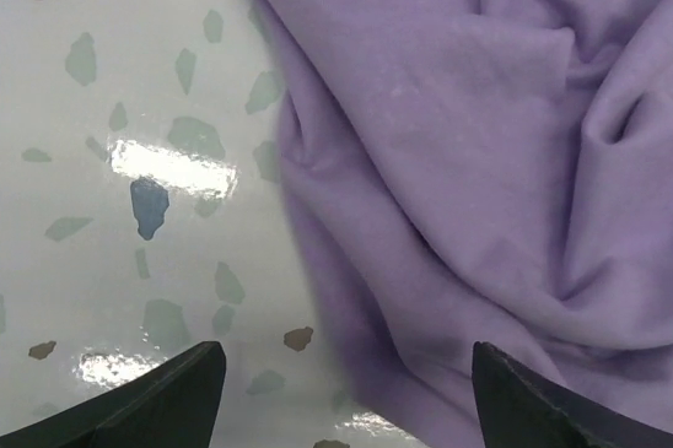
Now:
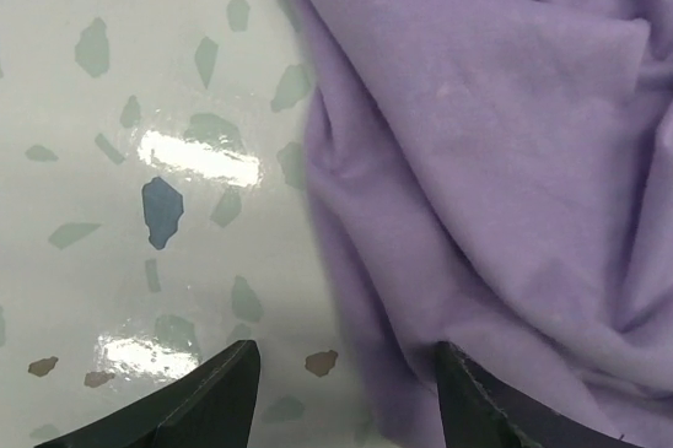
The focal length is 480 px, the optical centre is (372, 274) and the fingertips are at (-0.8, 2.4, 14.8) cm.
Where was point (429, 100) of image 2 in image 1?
[383, 99]
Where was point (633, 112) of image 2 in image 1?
[564, 108]
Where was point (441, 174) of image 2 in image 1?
[398, 164]
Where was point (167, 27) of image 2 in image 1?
[149, 40]
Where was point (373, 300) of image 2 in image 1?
[343, 279]
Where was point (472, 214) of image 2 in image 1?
[426, 198]
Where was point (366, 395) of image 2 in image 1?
[341, 366]
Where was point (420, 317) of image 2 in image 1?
[386, 292]
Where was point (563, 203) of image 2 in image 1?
[507, 188]
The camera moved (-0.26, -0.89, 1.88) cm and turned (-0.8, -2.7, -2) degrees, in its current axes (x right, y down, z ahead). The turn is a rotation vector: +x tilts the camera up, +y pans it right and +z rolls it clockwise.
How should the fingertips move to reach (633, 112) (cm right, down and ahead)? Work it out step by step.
Same point in image 1: (564, 108)
Lens distortion: small
With the camera's turn undone = (564, 108) rotated by (0.8, 2.7, 2) degrees = (598, 104)
Shift in x = 598 - 633 = -35 px
Pixels from centre = 598 - 372 = 226 px
Depth = (focal length · move right - pixels from centre · move ahead) / shift = (480 · (-0.26) - 226 · 1.88) / (-35) = (-124.8 - 424.88) / (-35) = -549.68 / (-35) = 15.7 cm
Right of the camera = (x - centre x) · depth / focal length = (633 - 372) · 15.7 / 480 = 8.5 cm
Down from the camera = (y - centre y) · depth / focal length = (112 - 274) · 15.7 / 480 = -5.3 cm
Offset = (right, down, depth) - fingertips = (8.5, -5.3, 15.7) - (-0.8, 2.4, 14.8) = (9.3, -7.7, 0.9) cm
Between the fingers? no
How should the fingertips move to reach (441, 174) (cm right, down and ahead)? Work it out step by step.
Same point in image 1: (398, 164)
Lens distortion: small
With the camera's turn undone = (398, 164) rotated by (0.8, 2.7, 2) degrees = (425, 158)
Shift in x = 425 - 441 = -16 px
Pixels from centre = 425 - 372 = 53 px
Depth = (focal length · move right - pixels from centre · move ahead) / shift = (480 · (-0.26) - 53 · 1.88) / (-16) = (-124.8 - 99.64) / (-16) = -224.44 / (-16) = 14.0 cm
Right of the camera = (x - centre x) · depth / focal length = (441 - 372) · 14.0 / 480 = 2.0 cm
Down from the camera = (y - centre y) · depth / focal length = (174 - 274) · 14.0 / 480 = -2.9 cm
Offset = (right, down, depth) - fingertips = (2.0, -2.9, 14.0) - (-0.8, 2.4, 14.8) = (2.8, -5.3, -0.8) cm
Between the fingers? no
